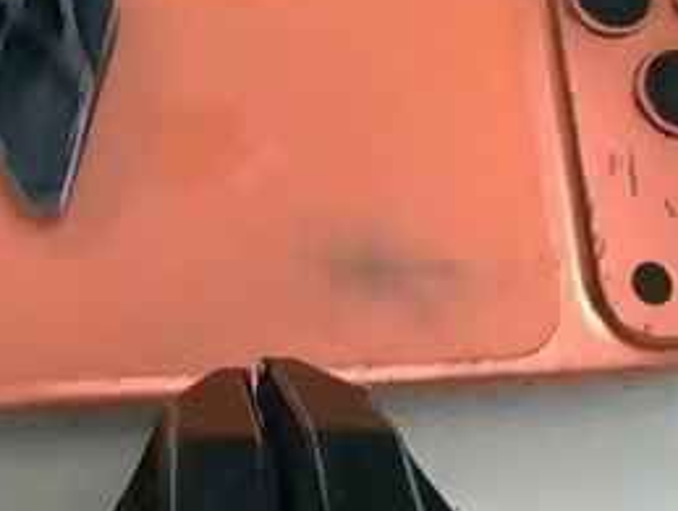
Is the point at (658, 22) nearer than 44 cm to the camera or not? Yep.
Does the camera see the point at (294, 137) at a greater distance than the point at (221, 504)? Yep.
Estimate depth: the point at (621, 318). Roughly 15.8 cm.
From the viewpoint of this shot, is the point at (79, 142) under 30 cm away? Yep.
